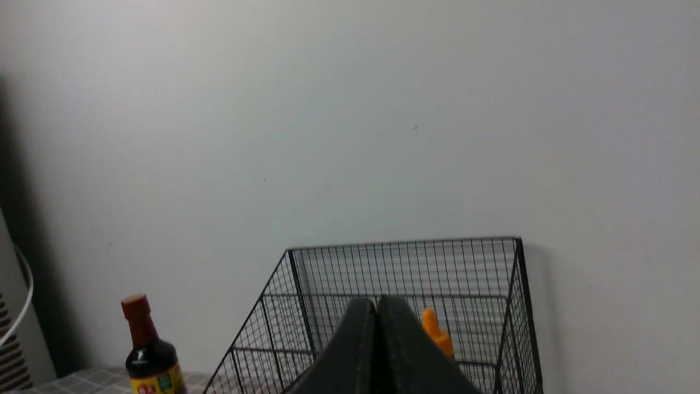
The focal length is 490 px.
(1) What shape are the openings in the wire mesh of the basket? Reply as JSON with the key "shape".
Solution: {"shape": "rectangular"}
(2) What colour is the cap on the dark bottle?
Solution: Reddish brown
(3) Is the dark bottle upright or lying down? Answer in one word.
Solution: Upright
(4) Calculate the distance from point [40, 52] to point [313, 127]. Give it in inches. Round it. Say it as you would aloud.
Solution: twenty-two inches
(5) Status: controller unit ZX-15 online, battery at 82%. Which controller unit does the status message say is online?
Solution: ZX-15
